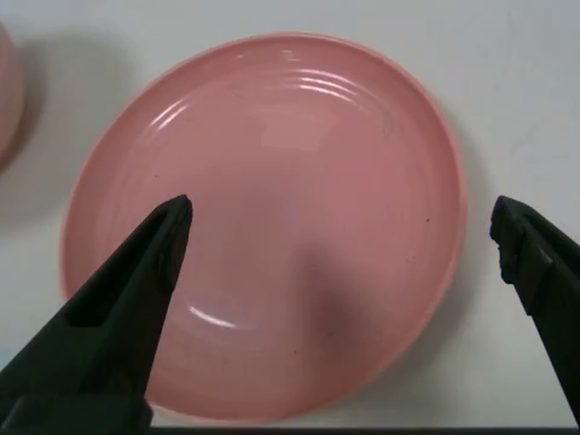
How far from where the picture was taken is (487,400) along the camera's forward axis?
135 millimetres

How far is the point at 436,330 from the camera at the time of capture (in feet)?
0.487

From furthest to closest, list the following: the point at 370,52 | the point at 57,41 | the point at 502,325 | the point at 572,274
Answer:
1. the point at 57,41
2. the point at 370,52
3. the point at 502,325
4. the point at 572,274

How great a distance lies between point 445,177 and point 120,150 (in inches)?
6.16

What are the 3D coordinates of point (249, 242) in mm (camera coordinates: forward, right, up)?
(187, -19, -12)

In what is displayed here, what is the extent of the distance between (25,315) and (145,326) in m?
0.148

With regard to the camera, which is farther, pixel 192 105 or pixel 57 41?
pixel 57 41

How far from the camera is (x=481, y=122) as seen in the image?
6.93 inches

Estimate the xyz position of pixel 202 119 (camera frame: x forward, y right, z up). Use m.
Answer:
(0.211, -0.046, 0.052)

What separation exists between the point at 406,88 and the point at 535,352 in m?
0.116

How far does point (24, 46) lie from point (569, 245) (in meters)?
0.346

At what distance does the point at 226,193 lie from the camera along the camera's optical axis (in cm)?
19.9

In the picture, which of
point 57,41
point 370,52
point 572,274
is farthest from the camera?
point 57,41

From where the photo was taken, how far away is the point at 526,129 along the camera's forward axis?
16.9cm

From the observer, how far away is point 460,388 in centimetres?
13.9

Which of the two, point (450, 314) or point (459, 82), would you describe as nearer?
point (450, 314)

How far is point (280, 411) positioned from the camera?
0.476ft

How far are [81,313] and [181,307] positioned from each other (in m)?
0.099

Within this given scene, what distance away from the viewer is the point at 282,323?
167mm

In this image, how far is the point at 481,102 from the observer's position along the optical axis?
18.0 cm

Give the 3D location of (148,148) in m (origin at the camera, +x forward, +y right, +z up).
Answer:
(0.209, -0.073, 0.036)

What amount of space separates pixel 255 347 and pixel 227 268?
39mm
